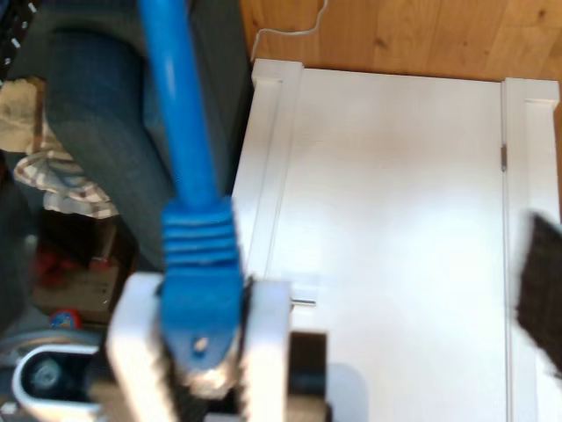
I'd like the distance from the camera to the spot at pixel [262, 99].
Its depth is about 201.6 cm.

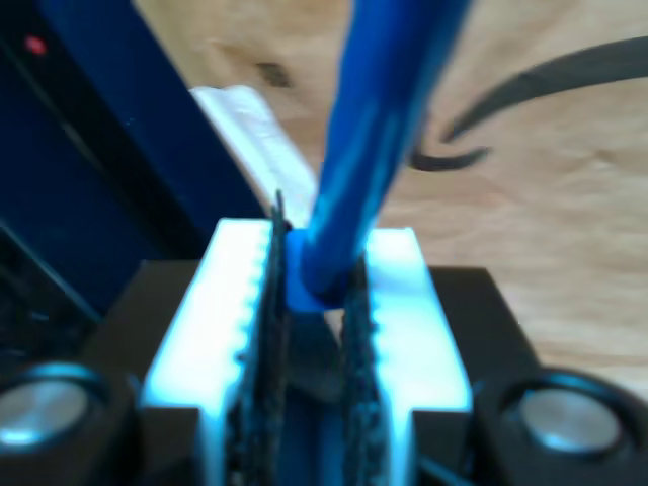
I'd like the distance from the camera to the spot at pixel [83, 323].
Its depth is about 45.2 cm.

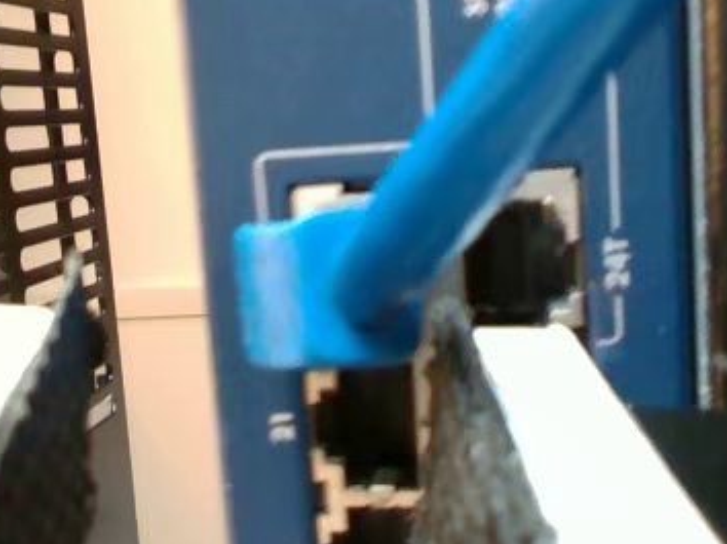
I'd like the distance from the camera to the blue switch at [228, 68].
Its depth is about 11.5 cm.

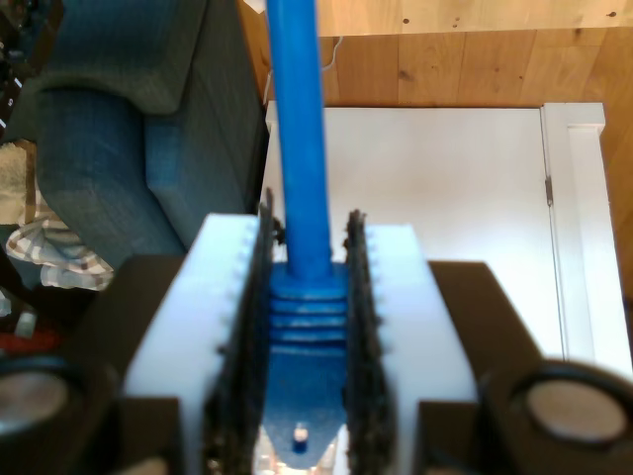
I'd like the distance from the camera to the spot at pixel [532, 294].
Its depth is about 169.1 cm.

